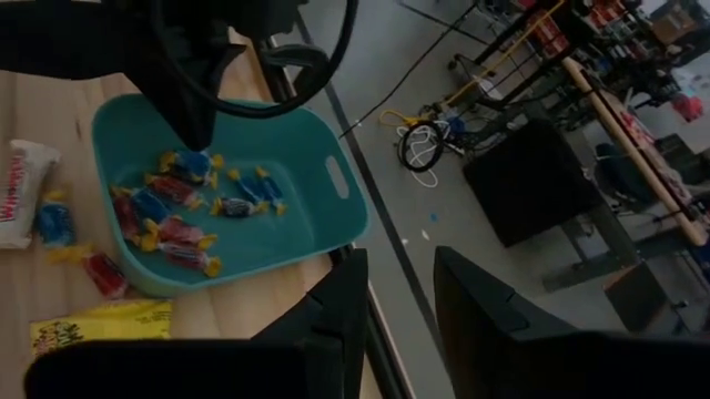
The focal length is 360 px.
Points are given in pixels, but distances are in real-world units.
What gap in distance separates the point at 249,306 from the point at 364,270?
0.836 feet

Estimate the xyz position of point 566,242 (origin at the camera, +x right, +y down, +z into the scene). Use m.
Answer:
(1.641, 0.320, 2.841)

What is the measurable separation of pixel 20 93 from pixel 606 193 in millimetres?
2640

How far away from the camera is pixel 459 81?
3144mm

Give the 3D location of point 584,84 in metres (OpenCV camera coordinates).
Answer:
(1.316, -0.684, 2.095)

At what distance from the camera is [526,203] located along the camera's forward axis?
2.122m

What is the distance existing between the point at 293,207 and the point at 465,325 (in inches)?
12.76

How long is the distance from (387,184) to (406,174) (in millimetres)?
197

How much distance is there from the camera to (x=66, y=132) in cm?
29.2

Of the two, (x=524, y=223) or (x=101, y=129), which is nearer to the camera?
(x=101, y=129)

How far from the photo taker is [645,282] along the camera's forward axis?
11.165 feet

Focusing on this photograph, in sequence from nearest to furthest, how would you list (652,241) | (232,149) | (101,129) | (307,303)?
(307,303) → (101,129) → (232,149) → (652,241)

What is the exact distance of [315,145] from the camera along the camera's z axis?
37.6 cm

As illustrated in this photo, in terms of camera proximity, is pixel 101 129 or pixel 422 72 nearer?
pixel 101 129

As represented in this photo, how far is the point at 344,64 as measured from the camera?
86.78 inches

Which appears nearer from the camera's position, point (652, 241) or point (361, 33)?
point (652, 241)

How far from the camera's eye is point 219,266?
306 millimetres

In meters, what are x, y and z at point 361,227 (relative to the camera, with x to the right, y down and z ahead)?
(0.002, 0.024, 0.334)

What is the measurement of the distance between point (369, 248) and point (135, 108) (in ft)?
4.491

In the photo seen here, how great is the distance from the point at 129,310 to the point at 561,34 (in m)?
3.161

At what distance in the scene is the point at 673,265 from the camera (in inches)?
139.41

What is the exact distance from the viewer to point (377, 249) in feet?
5.281

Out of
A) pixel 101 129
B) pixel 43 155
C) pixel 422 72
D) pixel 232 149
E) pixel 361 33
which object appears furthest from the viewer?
pixel 422 72
